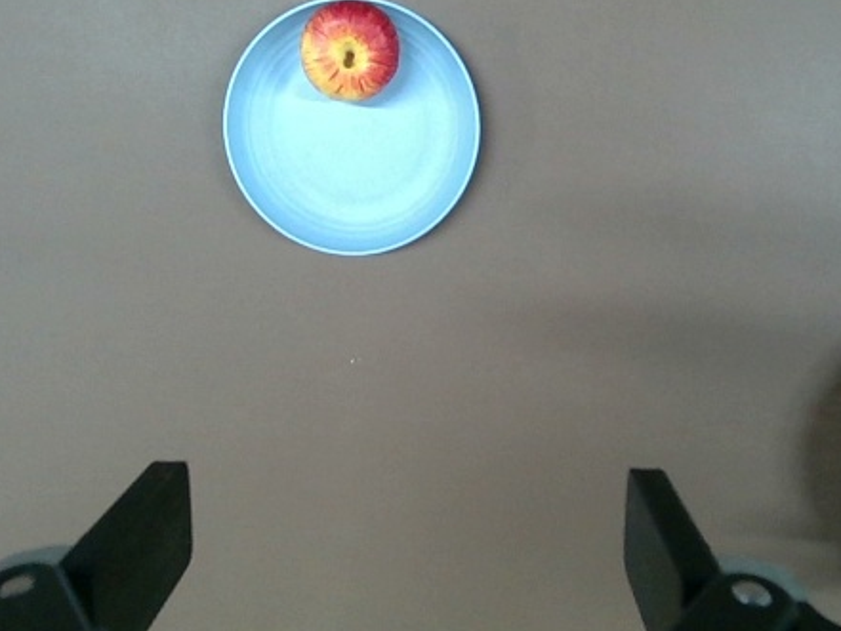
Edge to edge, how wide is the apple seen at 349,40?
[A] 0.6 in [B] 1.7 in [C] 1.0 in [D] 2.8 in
[D]
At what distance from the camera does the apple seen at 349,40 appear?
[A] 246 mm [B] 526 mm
[B]
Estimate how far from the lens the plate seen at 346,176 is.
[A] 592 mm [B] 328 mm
[A]
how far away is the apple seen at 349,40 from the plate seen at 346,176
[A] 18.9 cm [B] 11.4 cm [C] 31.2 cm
[B]
